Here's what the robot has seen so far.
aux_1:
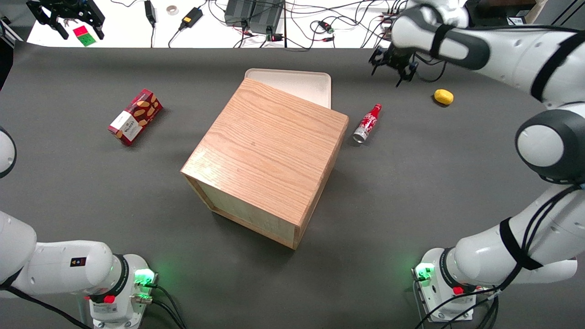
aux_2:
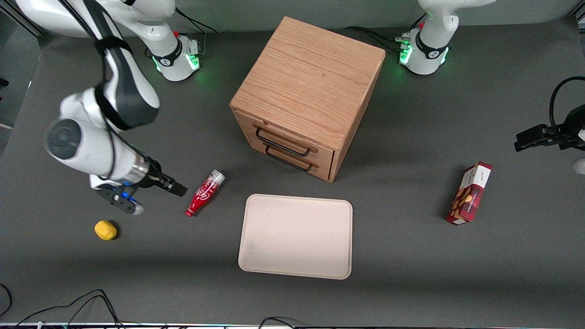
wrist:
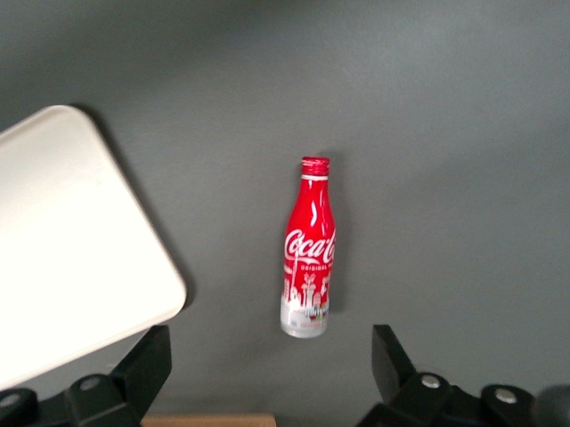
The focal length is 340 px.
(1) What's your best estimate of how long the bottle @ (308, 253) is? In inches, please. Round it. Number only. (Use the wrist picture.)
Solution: 7
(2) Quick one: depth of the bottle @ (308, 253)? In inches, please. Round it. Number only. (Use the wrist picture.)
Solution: 13
